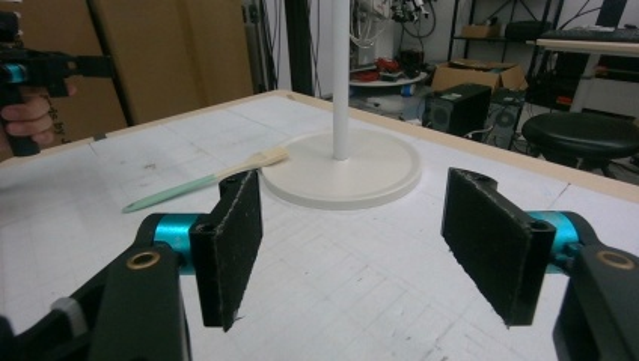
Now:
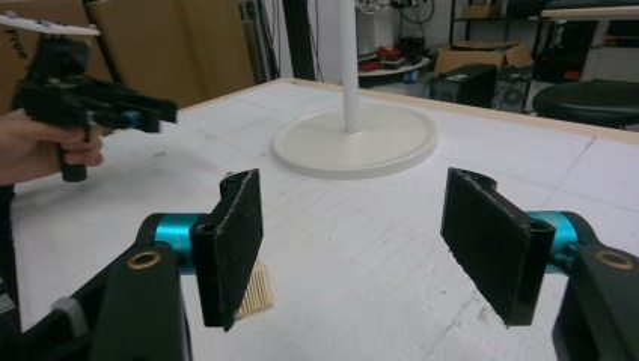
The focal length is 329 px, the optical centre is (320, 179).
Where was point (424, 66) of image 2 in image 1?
[421, 81]
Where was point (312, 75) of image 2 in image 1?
[310, 85]
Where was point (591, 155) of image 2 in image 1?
[564, 202]
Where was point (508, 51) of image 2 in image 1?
[504, 73]
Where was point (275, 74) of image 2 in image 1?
[273, 83]
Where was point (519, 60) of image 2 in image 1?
[514, 83]
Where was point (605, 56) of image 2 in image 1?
[595, 87]
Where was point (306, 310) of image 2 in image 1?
[277, 347]
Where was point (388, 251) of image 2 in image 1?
[361, 291]
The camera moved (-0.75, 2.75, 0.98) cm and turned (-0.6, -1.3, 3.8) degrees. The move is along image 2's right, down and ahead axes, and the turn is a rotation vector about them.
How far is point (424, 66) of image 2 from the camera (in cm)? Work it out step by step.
In image 1: (421, 81)
Lens distortion: small
Without the rotation = (421, 81) rotated by (0.6, 1.3, -3.8) degrees = (423, 70)
Parallax in y = 70 - 66 = 4 px, too small to triangulate
Estimated depth ≈ 306.3 cm
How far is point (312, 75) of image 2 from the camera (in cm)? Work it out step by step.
In image 1: (310, 85)
Lens distortion: small
Without the rotation = (310, 85) rotated by (0.6, 1.3, -3.8) degrees = (311, 82)
Parallax in y = 82 - 75 = 7 px, too small to triangulate
Estimated depth ≈ 159.2 cm
